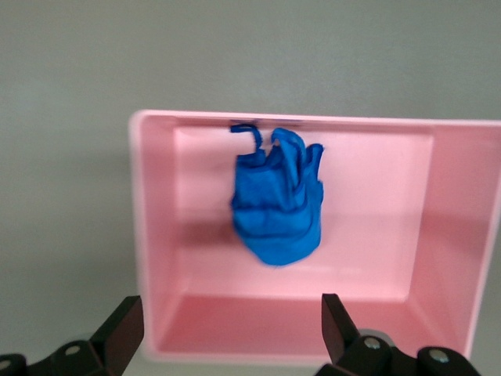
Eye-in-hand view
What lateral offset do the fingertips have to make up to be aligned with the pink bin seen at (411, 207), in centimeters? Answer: 20.5 cm to the right to line up with the pink bin seen at (411, 207).
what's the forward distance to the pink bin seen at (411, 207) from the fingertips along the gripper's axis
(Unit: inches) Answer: That'd be 7.9 in.
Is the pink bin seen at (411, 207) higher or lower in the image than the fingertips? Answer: The pink bin seen at (411, 207) is higher in the image.
